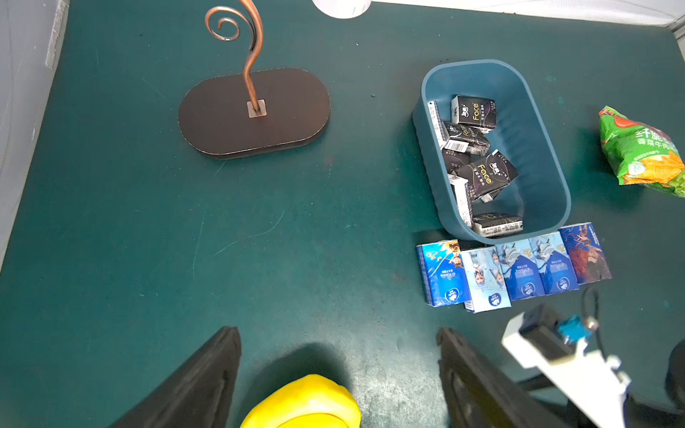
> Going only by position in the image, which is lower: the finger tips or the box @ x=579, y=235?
the finger tips
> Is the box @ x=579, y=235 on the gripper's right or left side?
right
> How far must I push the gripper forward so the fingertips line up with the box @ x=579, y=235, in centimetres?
roughly 21.9 cm
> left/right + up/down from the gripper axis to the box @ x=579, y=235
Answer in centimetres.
33.6 cm right and 9.6 cm down
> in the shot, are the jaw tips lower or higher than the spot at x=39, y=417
higher
